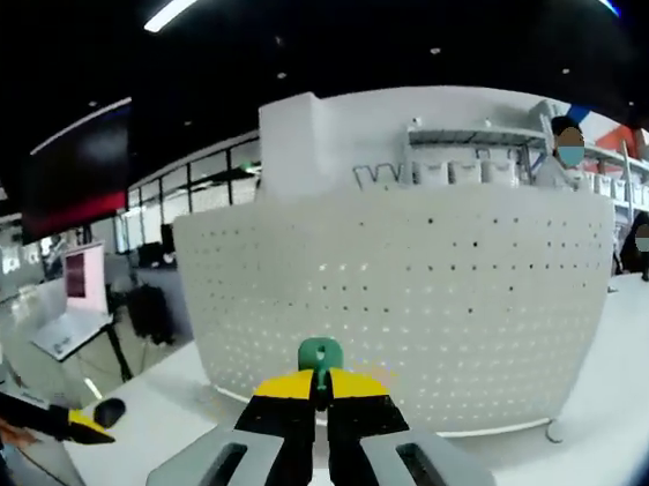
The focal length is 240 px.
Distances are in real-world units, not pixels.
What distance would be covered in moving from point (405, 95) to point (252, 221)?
2.819m

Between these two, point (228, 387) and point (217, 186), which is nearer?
point (228, 387)

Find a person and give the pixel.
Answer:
[568,142]

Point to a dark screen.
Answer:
(80, 184)

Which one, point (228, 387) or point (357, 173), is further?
point (357, 173)

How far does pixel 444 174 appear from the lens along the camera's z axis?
72.70 inches

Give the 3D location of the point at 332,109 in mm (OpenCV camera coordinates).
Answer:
(96, -1634, 2664)

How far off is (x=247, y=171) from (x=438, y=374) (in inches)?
154.98

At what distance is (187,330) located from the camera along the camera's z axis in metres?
2.124

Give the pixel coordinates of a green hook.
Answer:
(320,356)

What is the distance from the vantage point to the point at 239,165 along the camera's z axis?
12.282 feet

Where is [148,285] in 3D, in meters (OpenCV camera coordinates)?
(-1.950, 0.447, 2.173)

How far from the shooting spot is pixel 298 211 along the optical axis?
30.0 cm

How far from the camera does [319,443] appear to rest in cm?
29.2

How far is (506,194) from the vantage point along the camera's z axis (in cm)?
21.1

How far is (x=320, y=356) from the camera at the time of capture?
120mm

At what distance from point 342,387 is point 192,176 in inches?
193.98

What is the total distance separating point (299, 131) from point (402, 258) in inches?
106.55

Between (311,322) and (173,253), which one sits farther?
(173,253)

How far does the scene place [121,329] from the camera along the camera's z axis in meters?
2.174
